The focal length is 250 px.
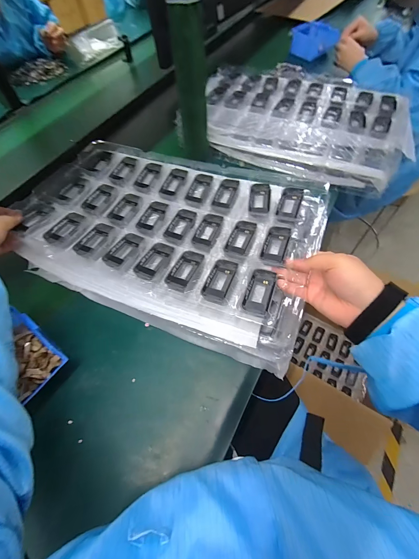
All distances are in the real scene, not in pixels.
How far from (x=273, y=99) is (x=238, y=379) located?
2.198 ft

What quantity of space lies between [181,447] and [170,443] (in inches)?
0.65

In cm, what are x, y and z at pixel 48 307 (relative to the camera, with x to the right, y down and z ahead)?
(-32.8, 5.6, 51.9)

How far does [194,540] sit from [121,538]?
0.190 ft

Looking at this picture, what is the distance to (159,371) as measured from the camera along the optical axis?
0.406m

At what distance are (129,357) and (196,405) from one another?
0.131 metres

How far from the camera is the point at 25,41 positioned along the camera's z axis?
94.7 cm

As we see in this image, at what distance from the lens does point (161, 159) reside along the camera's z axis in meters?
0.528

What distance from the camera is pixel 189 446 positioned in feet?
1.168

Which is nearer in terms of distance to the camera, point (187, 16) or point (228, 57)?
point (187, 16)

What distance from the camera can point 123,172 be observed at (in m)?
0.521

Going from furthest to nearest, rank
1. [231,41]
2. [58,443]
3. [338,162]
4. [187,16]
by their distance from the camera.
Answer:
[231,41]
[338,162]
[187,16]
[58,443]

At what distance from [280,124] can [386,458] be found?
45.17 inches

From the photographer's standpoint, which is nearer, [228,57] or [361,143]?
[361,143]

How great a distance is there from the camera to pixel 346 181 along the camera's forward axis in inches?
22.70

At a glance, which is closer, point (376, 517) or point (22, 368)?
point (376, 517)

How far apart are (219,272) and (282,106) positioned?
511mm

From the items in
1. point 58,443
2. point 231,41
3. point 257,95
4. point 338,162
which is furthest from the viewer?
point 231,41

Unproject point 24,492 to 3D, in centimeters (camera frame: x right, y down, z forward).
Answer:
(-18.3, 21.2, 25.3)

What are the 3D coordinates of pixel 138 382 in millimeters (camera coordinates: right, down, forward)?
(-111, 161, 397)

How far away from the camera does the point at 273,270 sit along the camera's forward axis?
382 millimetres

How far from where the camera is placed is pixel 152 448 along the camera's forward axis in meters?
0.360

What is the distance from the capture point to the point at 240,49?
123.3cm
